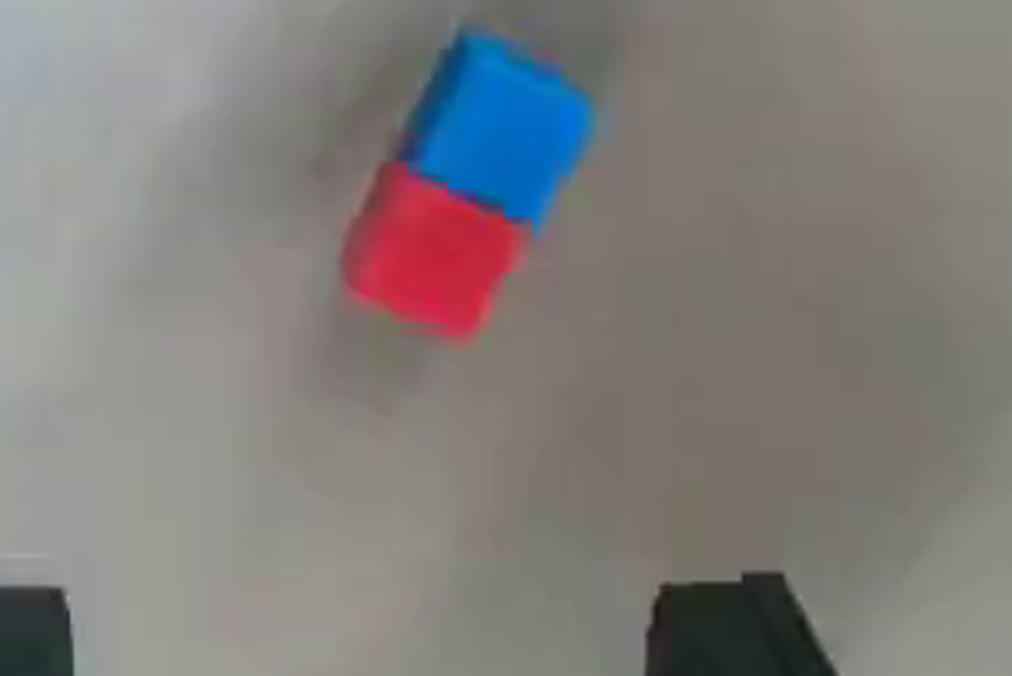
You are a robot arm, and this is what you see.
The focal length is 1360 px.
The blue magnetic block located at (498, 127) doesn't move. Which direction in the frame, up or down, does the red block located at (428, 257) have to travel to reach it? up
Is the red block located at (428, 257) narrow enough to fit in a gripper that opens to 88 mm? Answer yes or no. Yes
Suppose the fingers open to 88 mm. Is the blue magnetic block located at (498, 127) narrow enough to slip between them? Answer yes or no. Yes
